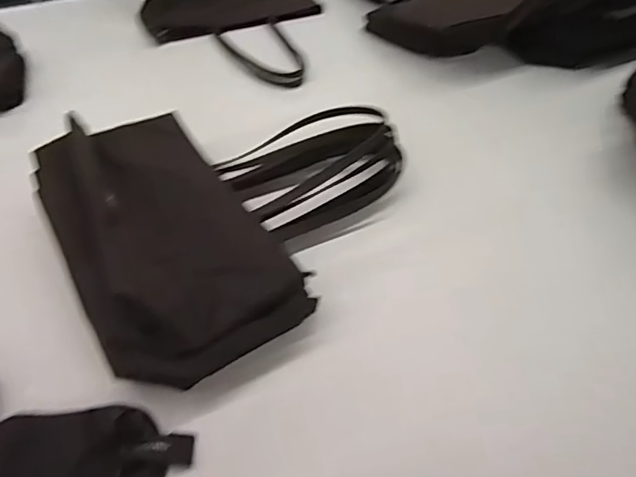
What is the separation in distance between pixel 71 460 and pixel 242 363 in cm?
18.8

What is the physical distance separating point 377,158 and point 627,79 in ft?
1.663

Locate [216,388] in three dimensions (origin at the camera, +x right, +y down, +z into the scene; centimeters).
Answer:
(-11.2, 16.6, 55.7)

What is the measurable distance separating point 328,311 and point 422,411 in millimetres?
156

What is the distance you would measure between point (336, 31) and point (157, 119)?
0.479 m

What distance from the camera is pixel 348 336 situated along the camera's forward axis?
0.600m

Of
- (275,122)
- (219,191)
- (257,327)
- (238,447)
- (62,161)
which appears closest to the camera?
(238,447)

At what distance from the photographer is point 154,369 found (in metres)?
0.544

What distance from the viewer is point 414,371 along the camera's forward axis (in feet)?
1.867

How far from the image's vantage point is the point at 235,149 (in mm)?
767

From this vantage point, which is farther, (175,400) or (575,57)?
(575,57)

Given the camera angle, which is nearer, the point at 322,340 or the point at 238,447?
the point at 238,447

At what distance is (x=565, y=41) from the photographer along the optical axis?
96.2 cm

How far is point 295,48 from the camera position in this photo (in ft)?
3.429

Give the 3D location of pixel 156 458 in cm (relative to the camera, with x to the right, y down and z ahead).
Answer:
(-16.2, 22.1, 50.7)

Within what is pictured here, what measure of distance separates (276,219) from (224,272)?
0.093 metres

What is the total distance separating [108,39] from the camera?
1.052 metres

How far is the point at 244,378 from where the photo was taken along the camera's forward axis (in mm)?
562

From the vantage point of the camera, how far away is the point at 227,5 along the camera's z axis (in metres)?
1.169

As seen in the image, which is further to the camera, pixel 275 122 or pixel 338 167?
pixel 275 122

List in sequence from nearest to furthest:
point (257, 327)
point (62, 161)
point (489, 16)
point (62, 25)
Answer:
1. point (257, 327)
2. point (62, 161)
3. point (489, 16)
4. point (62, 25)

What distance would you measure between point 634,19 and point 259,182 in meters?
0.796

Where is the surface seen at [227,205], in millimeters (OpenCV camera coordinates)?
(-124, -45, 695)
